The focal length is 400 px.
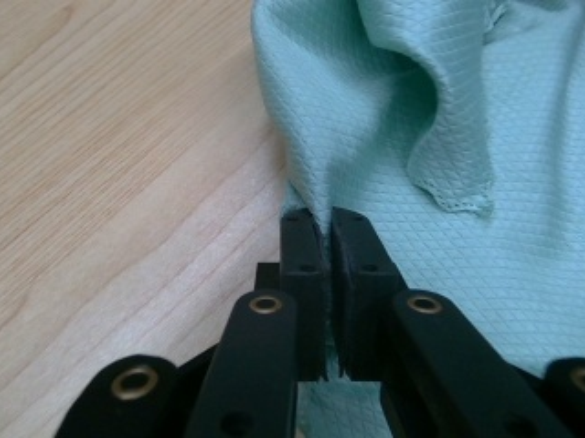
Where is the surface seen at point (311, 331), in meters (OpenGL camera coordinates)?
(0.004, -0.022, -0.076)

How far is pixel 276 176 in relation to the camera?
134 mm

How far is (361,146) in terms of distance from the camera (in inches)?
4.36

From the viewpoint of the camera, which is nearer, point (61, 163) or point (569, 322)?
point (569, 322)

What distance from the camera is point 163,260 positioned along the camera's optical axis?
0.123 meters

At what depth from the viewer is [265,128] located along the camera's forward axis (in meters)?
0.142

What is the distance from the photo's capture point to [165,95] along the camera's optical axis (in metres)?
0.149

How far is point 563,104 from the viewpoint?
126 mm

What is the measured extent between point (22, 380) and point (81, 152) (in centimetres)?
7.6

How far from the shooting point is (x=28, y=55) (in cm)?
15.9

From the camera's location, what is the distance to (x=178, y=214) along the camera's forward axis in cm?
12.9

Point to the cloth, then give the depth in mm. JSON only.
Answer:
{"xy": [479, 137], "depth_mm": 109}

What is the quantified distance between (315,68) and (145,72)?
7.7 centimetres

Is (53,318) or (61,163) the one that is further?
(61,163)

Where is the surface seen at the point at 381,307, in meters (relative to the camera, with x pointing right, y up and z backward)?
(0.017, -0.017, -0.075)

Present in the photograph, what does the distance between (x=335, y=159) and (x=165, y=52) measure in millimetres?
98

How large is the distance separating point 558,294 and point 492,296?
0.054ft

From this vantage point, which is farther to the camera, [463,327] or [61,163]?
[61,163]
